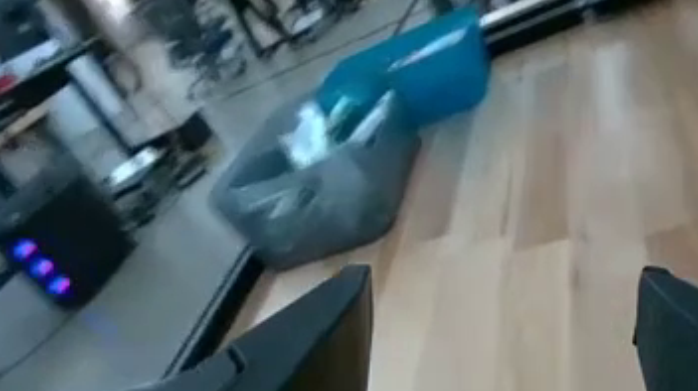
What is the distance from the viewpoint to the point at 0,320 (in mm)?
3385

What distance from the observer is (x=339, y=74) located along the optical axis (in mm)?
774

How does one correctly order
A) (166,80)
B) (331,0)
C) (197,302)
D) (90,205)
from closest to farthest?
(197,302), (90,205), (166,80), (331,0)

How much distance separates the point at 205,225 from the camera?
3.505 metres

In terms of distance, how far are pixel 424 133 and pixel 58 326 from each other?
10.395 feet

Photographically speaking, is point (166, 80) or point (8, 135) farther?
point (166, 80)

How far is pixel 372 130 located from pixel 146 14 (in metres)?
4.704

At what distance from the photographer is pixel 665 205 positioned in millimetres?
360

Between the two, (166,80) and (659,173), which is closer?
(659,173)

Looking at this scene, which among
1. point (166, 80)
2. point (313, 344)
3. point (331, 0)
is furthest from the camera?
point (331, 0)

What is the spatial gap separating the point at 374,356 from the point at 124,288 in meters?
3.150

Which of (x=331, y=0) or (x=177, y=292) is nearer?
(x=177, y=292)

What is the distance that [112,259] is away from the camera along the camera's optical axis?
11.715 feet

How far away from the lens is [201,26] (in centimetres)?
512.3

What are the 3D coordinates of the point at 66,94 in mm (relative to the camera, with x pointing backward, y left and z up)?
(-4117, 1638, 600)

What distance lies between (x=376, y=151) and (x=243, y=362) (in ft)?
1.508

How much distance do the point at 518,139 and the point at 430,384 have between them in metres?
0.258

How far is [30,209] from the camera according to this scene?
10.985 ft

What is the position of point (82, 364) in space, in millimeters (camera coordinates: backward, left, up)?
(-2829, 1067, -692)

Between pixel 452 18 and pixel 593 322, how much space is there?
47.5 centimetres

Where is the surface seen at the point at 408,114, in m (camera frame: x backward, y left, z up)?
(-0.645, -0.062, 0.082)

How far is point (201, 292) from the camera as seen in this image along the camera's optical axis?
2.833 meters

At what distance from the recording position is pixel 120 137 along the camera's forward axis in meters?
4.265
